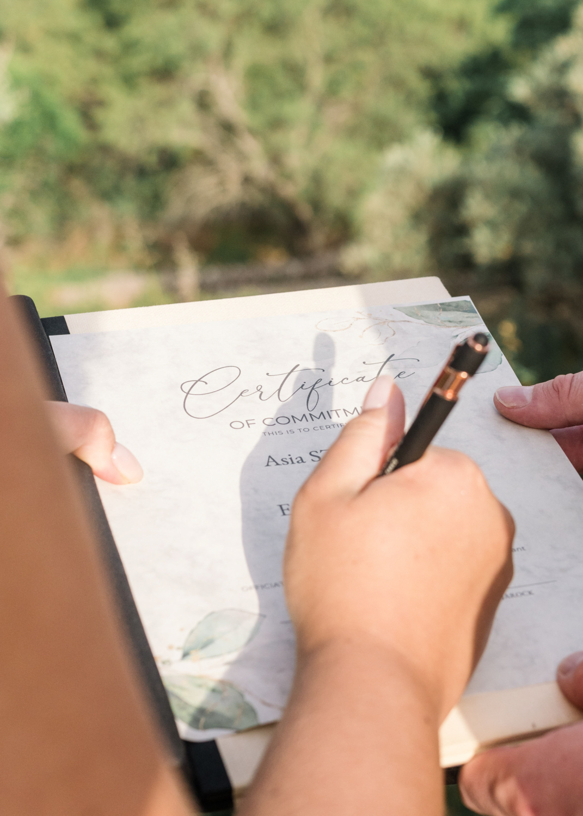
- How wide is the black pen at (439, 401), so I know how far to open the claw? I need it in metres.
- roughly 0.012 metres
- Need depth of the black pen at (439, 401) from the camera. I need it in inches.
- roughly 15.5 inches
